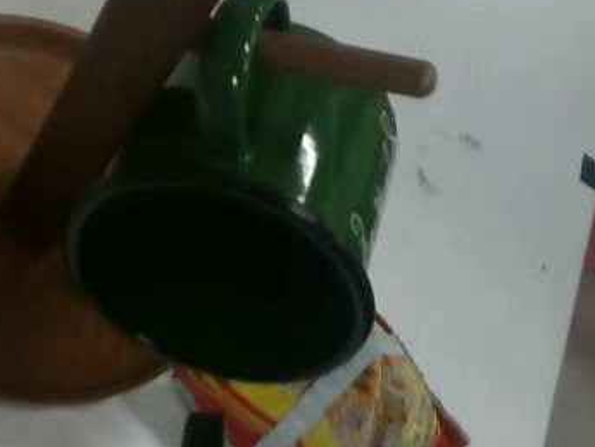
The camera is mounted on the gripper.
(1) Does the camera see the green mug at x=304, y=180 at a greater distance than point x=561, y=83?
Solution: Nope
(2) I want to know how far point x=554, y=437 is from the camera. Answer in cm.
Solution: ~121.7 cm
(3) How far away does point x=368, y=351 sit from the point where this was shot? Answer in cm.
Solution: ~36.9 cm
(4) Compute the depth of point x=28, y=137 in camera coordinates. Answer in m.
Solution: ~0.391 m
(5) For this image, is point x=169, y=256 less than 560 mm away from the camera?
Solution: Yep
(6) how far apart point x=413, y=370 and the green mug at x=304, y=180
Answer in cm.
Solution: ~13.1 cm
